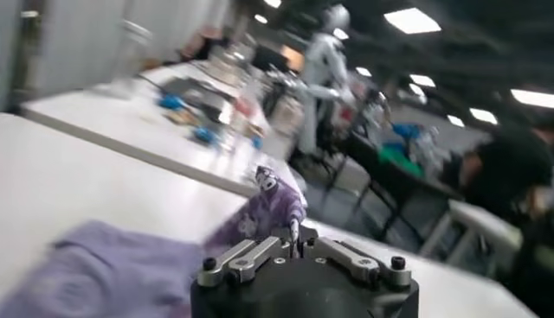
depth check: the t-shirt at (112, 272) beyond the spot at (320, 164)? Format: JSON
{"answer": false}
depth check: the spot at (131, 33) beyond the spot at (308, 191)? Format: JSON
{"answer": false}
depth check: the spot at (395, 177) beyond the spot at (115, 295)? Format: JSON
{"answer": true}
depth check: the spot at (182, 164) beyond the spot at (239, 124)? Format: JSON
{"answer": false}
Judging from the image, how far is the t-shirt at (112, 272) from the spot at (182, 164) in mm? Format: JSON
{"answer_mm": 335}
